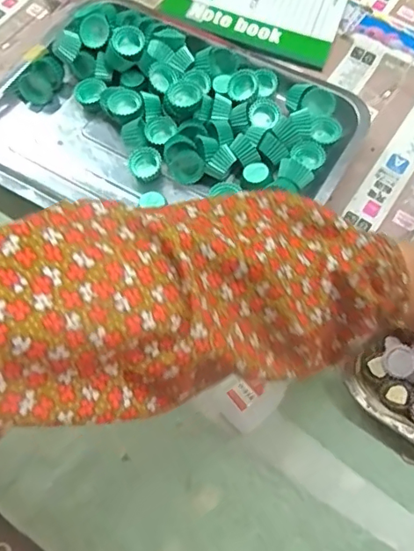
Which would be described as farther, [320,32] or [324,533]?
[320,32]

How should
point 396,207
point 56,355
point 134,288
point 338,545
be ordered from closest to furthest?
point 56,355
point 134,288
point 338,545
point 396,207

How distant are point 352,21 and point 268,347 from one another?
1.591ft

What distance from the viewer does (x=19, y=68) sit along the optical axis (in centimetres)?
54.6

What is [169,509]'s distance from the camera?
0.403 m

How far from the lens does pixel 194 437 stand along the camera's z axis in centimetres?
42.3

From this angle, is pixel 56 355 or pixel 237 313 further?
pixel 237 313

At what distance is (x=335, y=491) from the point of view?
0.407 metres

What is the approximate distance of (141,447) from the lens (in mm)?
422

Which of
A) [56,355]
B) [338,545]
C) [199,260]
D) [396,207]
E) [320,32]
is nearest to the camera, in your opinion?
[56,355]

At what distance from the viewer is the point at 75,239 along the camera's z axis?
230 mm

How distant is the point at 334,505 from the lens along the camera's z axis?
40.3 centimetres

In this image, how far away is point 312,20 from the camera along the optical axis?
1.951 feet

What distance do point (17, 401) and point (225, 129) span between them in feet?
1.192

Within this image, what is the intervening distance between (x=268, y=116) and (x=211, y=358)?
34.4 cm

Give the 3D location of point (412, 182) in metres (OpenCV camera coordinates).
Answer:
(0.213, -0.096, 0.524)

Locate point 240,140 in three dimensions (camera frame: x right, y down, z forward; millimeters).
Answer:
(32, -129, 490)

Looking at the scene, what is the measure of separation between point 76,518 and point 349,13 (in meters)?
0.602

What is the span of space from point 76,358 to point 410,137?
0.462 meters

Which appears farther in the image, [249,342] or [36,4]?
[36,4]

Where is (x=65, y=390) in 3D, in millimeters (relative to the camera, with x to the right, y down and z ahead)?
(-61, 50, 225)

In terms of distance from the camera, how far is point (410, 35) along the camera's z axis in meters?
0.597

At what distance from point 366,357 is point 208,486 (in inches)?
6.65
